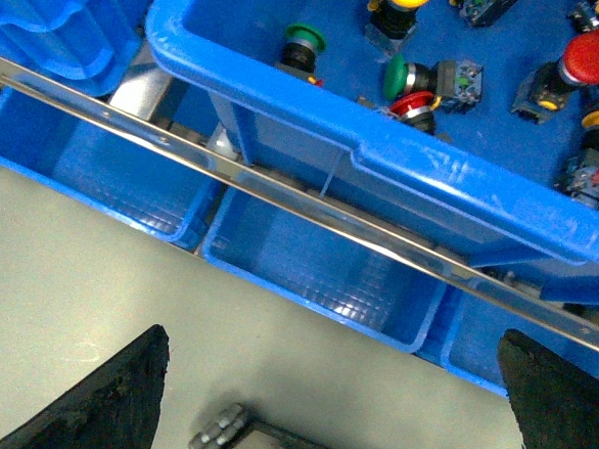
Input: In the gripper's own coordinates, how far up or down is the red cap @ (590, 58) from its approach axis? I need it in millimetres.
Output: 42 mm up.
Input: Side of the red cap @ (590, 58) with respect to the end effector: left or right?
Output: Right.
Input: In the approach direction, what's the distance between the fingertips and the red cap @ (590, 58)? I need it in millimetres.
Output: 250 mm.
